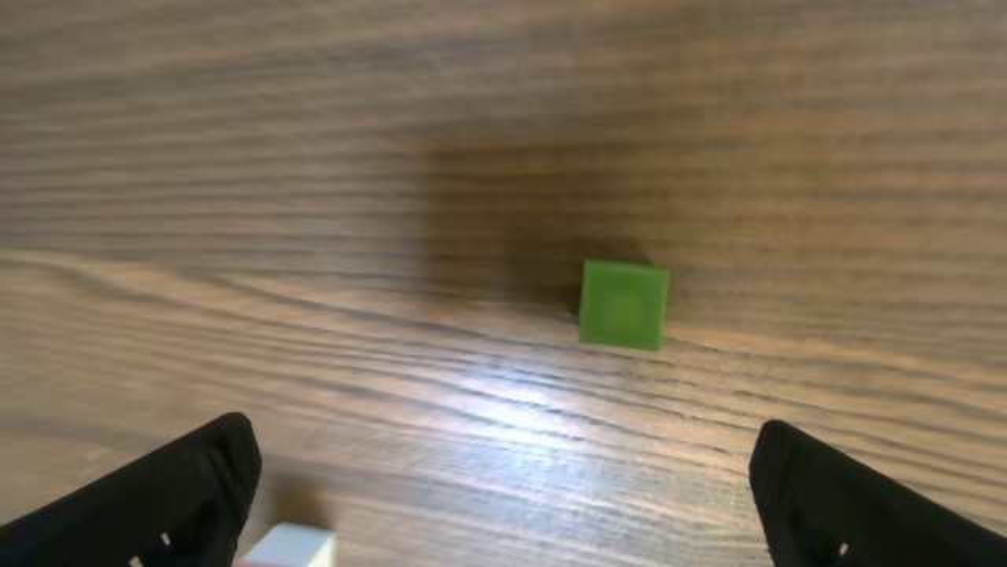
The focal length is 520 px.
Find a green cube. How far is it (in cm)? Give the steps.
Pixel: (623, 292)
Endpoints: (581, 300), (664, 310)
Size in the image = √((664 - 581)² + (310 - 300)²) = 84 px
Real size ≈ 2.6 cm
Distance from the camera = focal length × real size / size in the image = 520 × 2.6 / 84 = 16.1 cm
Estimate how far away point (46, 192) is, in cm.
22.0
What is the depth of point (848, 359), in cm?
18.2
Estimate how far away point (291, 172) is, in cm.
20.4
